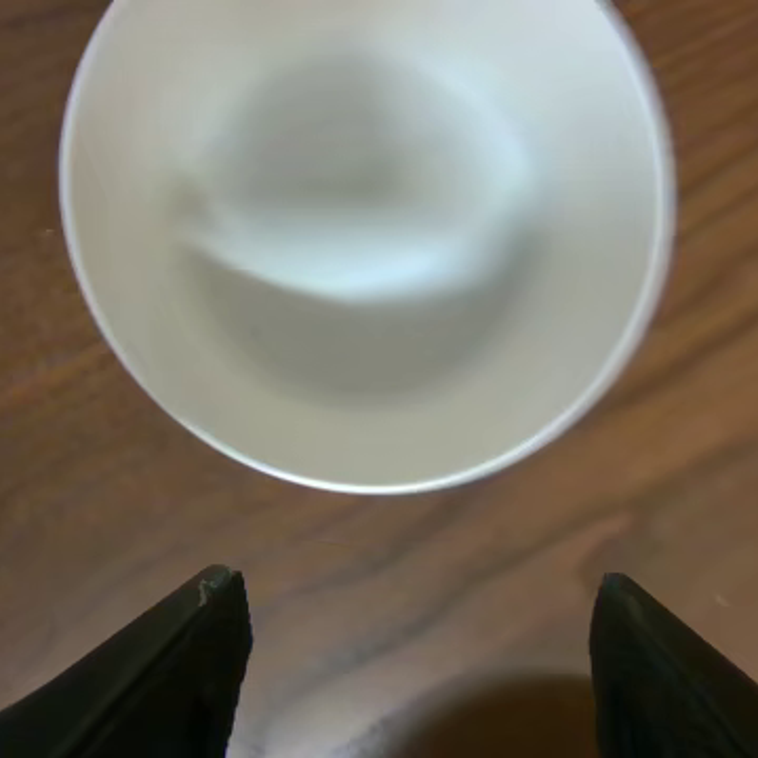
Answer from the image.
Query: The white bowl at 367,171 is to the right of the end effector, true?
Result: No.
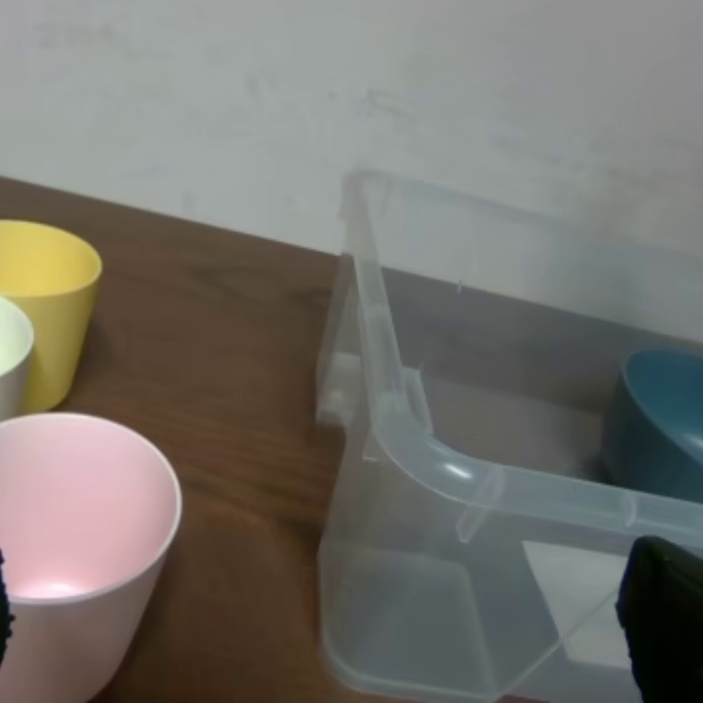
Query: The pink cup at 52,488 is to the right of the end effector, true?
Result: No.
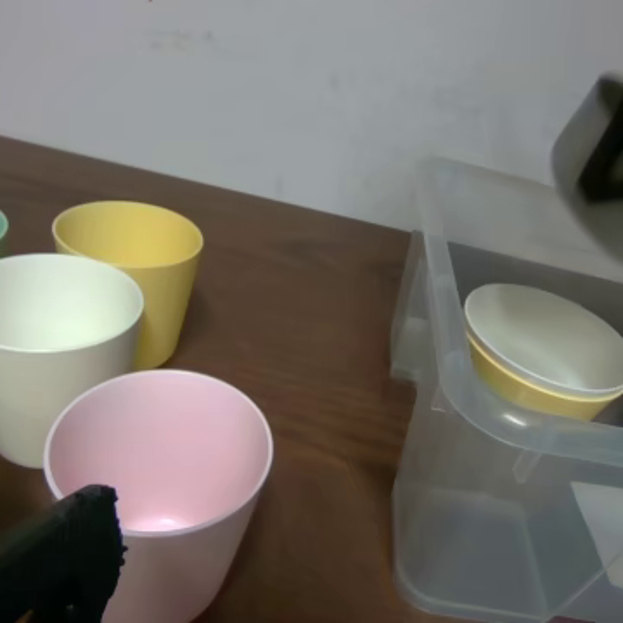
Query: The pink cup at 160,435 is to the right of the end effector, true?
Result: No.
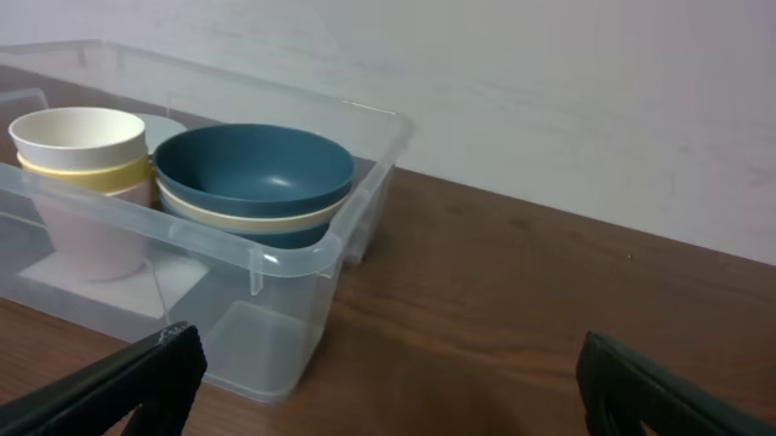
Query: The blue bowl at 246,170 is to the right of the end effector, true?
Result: No.
